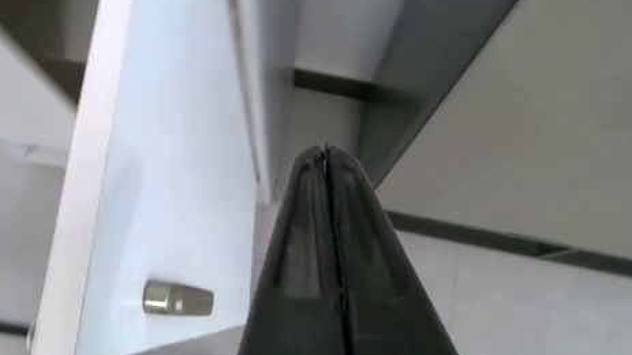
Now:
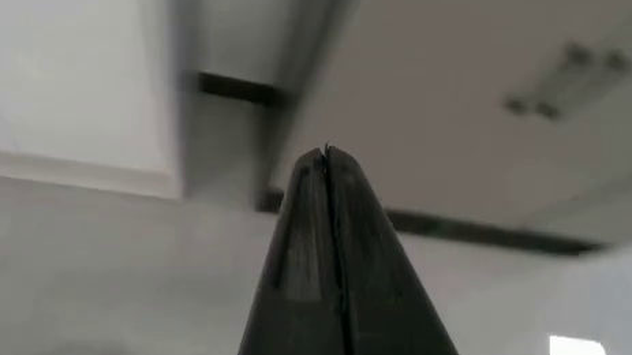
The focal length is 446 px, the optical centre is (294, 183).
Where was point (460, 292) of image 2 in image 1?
[577, 324]
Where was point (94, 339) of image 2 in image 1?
[183, 342]
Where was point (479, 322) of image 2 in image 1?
out of view
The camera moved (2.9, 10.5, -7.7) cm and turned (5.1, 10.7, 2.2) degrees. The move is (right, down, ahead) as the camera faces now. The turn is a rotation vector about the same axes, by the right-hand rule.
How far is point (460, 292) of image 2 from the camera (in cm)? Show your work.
In image 1: (577, 324)
Lens distortion: small
With the camera's turn undone = (577, 324) rotated by (-5.1, -10.7, -2.2) degrees = (483, 344)
Parallax in y = 344 - 292 = 52 px
Pixels from centre = 344 - 183 = 161 px
Depth = (focal length * move down - pixels from centre * move ahead) / parallax = (446 * 10.5 - 161 * (-7.7)) / 52 = (4683 - (-1239.7)) / 52 = 5922.7 / 52 = 113.9 cm
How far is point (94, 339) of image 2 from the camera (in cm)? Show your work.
In image 1: (183, 342)
Lens distortion: small
With the camera's turn undone = (183, 342) rotated by (-5.1, -10.7, -2.2) degrees = (91, 408)
Parallax in y = 408 - 339 = 69 px
Pixels from centre = 408 - 183 = 225 px
Depth = (focal length * move down - pixels from centre * move ahead) / parallax = (446 * 10.5 - 225 * (-7.7)) / 69 = (4683 - (-1732.5)) / 69 = 6415.5 / 69 = 93.0 cm
